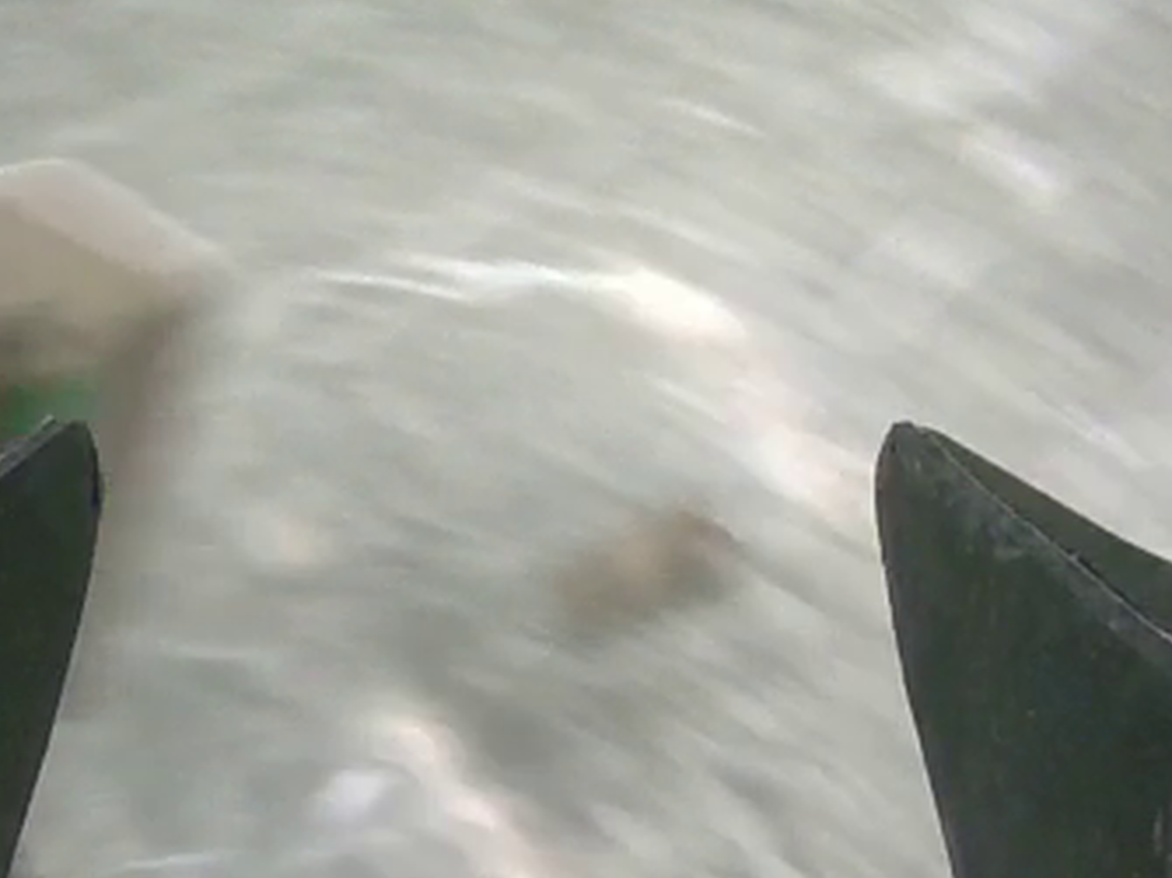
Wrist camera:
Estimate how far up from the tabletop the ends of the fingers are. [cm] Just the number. 29.5
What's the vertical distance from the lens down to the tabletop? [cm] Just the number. 42.7
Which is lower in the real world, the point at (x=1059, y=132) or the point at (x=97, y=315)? point at (x=1059, y=132)
